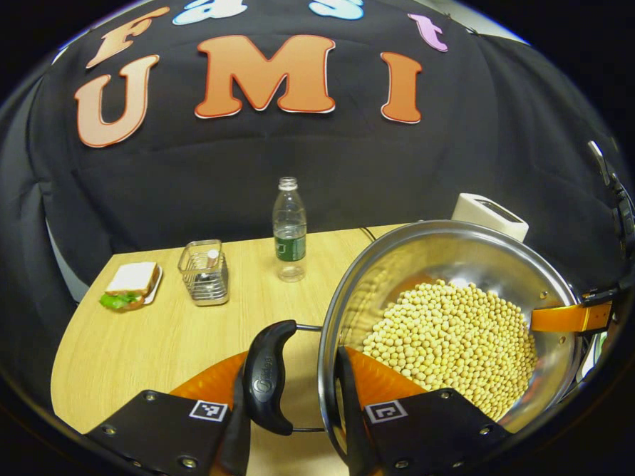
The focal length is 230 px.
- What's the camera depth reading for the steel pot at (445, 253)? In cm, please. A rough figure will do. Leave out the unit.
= 20
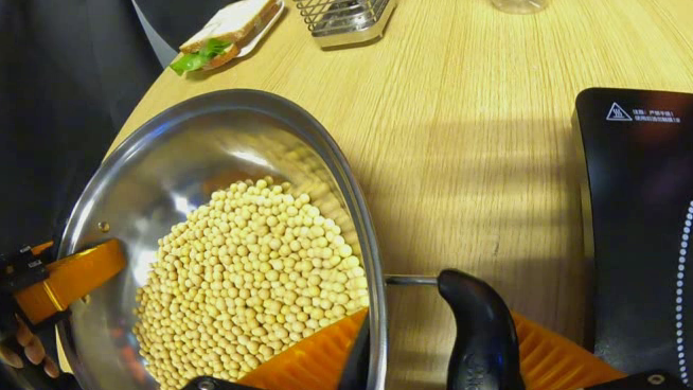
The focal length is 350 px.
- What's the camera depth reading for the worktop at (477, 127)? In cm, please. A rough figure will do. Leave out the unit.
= 22
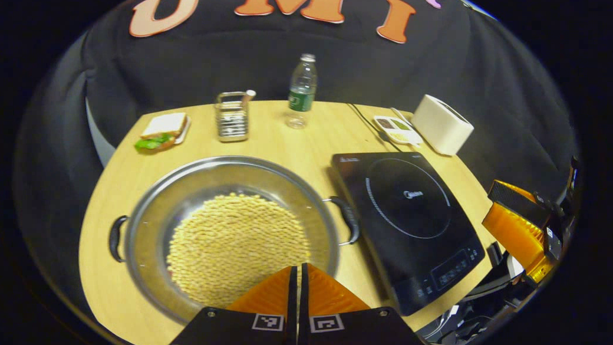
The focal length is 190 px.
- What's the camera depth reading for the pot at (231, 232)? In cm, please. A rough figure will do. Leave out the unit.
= 25
